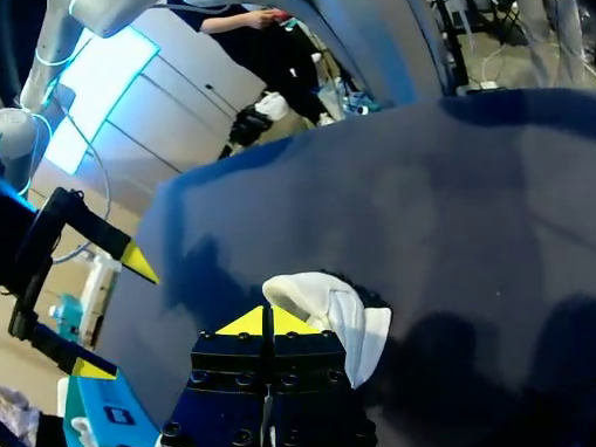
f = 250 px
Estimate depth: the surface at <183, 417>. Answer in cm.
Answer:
4.6 centimetres
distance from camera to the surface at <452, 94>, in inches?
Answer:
26.8 inches
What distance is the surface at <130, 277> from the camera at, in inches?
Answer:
25.7 inches
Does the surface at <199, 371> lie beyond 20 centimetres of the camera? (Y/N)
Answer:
N
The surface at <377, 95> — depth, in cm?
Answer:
67.5 centimetres
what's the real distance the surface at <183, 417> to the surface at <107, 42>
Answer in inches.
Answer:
67.2 inches
